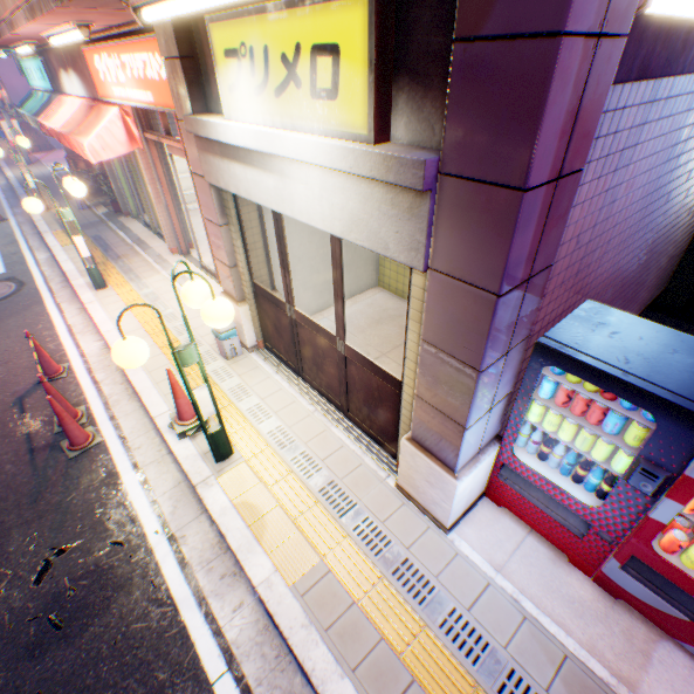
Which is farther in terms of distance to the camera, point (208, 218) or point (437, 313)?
point (208, 218)

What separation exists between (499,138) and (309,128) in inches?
62.1

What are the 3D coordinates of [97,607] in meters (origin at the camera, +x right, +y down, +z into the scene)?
(-2.31, 2.43, 3.49)

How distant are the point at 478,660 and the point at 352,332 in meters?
4.63

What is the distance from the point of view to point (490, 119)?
71.7 inches

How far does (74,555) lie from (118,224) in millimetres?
10390

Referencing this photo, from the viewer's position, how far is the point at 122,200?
38.0 ft

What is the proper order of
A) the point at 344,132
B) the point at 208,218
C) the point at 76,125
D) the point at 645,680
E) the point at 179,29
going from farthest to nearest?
the point at 76,125
the point at 208,218
the point at 179,29
the point at 645,680
the point at 344,132

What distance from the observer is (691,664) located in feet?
9.30

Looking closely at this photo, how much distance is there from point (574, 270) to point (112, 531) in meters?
5.29

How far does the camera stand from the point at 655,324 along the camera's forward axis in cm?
287

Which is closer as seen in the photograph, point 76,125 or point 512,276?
point 512,276

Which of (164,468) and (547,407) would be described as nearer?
(547,407)

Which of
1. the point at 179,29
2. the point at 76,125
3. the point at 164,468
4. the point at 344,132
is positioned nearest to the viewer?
the point at 344,132

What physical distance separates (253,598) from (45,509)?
2744mm

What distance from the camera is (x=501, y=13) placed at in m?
1.61

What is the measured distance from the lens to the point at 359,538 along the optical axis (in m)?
3.70

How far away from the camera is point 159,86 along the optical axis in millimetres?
4851

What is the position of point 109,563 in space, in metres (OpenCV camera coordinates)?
(-2.40, 2.19, 3.80)

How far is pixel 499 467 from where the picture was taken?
3.62 m

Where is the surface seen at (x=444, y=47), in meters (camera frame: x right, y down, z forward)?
(0.52, -1.60, 2.01)

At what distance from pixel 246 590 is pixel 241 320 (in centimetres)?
361

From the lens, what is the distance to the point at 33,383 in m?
6.07
